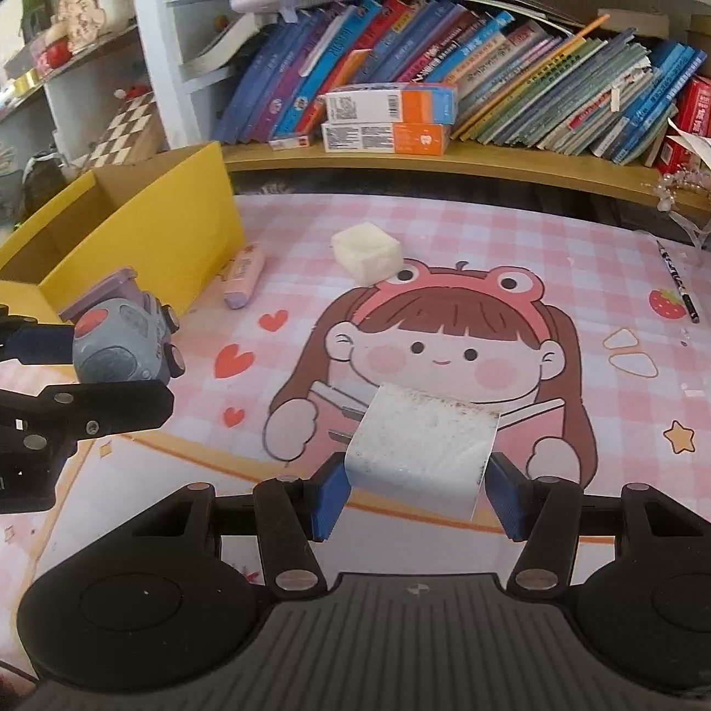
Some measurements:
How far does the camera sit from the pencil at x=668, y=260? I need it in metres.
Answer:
0.348 metres
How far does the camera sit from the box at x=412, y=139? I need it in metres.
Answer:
0.414 metres
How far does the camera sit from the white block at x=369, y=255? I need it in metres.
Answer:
0.317 metres
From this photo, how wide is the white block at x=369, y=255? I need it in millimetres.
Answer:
52 millimetres
